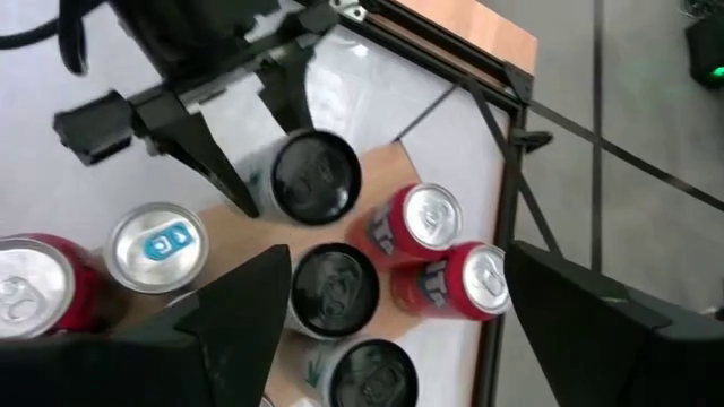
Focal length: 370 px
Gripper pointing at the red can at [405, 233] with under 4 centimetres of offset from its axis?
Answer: no
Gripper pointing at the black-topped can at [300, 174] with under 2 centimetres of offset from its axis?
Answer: no
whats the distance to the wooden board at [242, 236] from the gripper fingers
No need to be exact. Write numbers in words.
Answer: twenty-seven centimetres
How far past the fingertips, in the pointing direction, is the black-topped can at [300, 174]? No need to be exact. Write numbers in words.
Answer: ten centimetres
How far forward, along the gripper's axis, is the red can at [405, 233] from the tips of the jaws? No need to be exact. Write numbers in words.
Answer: sixteen centimetres
